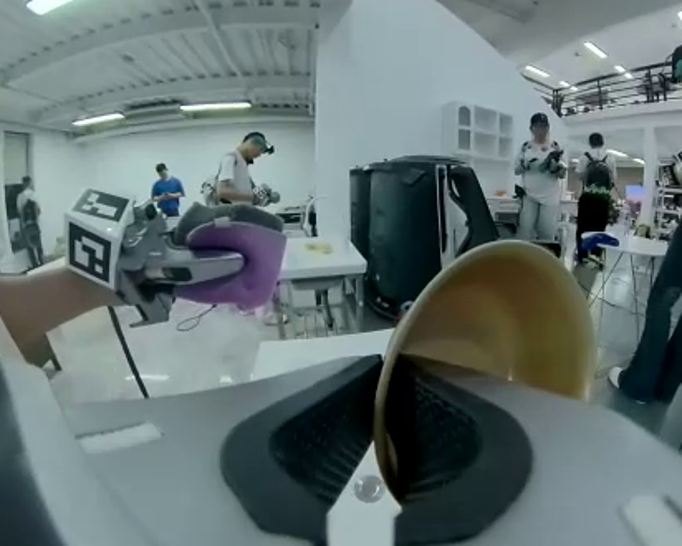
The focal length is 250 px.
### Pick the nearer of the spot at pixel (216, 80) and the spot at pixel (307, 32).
the spot at pixel (307, 32)

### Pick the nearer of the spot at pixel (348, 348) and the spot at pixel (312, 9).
the spot at pixel (348, 348)

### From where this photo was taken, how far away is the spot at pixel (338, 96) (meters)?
1.6 m

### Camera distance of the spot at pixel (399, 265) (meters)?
1.5 m

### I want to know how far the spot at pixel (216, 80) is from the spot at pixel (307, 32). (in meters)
1.8 m

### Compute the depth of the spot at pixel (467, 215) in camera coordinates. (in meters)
1.4 m

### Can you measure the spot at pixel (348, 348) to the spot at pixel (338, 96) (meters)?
1.8 m

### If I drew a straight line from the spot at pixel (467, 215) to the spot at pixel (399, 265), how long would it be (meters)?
0.5 m

